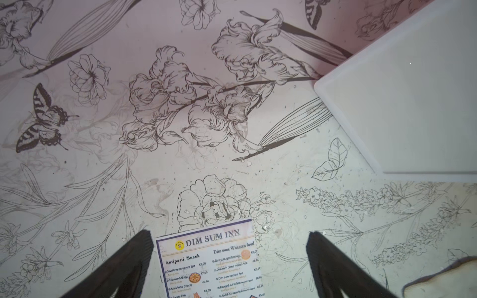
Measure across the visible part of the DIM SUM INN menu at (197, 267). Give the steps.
True size: about 13.9 cm
Edge pixels: (162, 274), (258, 257)
Apparent size = sqrt((258 - 162)^2 + (274 - 257)^2) = 97 px
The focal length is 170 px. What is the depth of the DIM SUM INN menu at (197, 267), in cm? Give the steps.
Distance from the camera = focal length * true size / apparent size = 170 * 13.9 / 97 = 24.4 cm
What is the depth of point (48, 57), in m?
0.224
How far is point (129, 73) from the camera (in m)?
0.230
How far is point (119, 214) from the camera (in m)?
0.233
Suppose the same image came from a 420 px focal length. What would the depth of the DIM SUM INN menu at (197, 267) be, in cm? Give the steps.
Distance from the camera = focal length * true size / apparent size = 420 * 13.9 / 97 = 60.2 cm
